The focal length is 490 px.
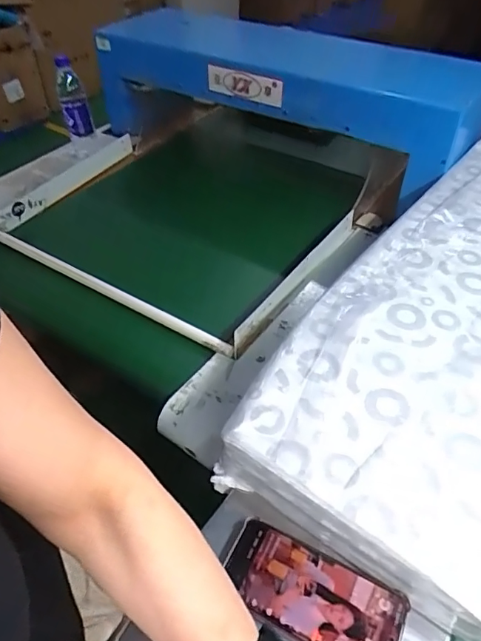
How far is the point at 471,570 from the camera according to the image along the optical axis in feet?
1.342

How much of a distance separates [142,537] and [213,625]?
0.221 ft

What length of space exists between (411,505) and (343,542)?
2.79 inches

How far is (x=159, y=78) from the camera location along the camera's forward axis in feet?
3.834

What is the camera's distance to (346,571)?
452mm

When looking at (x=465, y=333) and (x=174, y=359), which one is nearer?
(x=465, y=333)

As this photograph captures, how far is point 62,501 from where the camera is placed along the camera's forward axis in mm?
269

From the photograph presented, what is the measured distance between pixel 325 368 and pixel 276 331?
24.6 centimetres

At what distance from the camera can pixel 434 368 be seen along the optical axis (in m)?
0.558

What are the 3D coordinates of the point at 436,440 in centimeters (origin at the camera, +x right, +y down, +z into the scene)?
(20.1, 12.2, 49.8)

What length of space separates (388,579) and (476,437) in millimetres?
168

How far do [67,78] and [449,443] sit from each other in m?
1.054

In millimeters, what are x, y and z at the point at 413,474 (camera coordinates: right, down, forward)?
(167, 149, 471)

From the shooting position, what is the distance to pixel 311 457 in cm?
47.7

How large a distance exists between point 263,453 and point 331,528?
0.092 metres

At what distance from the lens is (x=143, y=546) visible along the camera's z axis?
0.292 m

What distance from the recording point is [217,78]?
3.417ft

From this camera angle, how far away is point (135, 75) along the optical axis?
119.8cm

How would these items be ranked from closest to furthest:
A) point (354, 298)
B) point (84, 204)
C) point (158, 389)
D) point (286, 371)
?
point (286, 371), point (354, 298), point (158, 389), point (84, 204)

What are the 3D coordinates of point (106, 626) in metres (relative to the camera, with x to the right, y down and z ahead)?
(-0.114, 0.261, 0.415)

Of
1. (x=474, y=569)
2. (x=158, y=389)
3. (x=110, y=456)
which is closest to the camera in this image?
(x=110, y=456)

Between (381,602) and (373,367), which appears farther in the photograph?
(373,367)

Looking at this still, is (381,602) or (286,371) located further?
(286,371)
